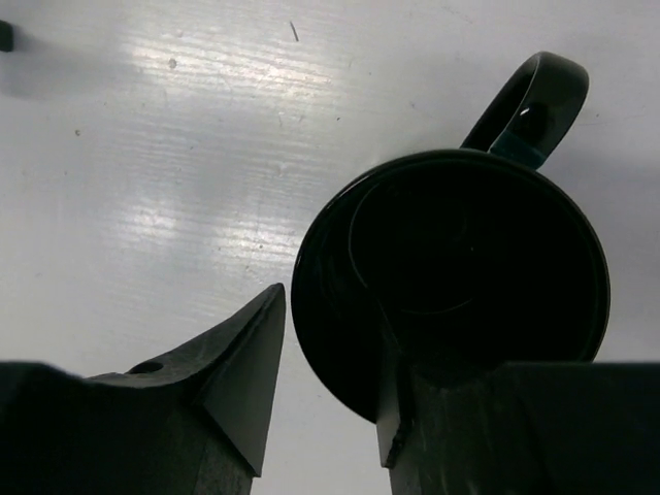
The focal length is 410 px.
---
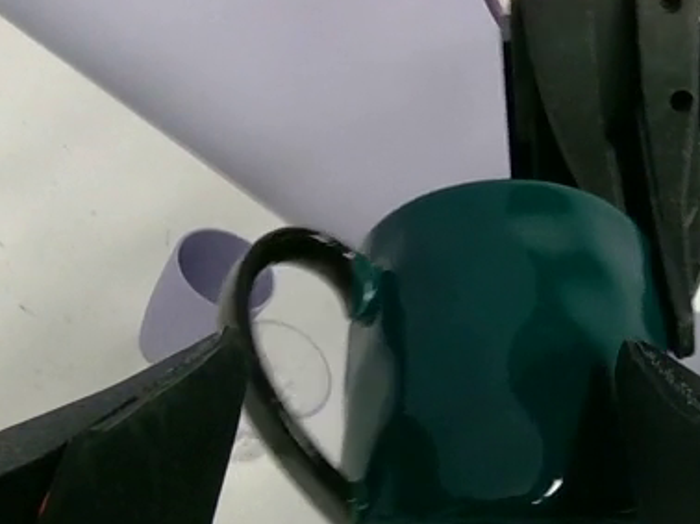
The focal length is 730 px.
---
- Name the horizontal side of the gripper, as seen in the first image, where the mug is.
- Right
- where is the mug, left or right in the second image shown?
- Right
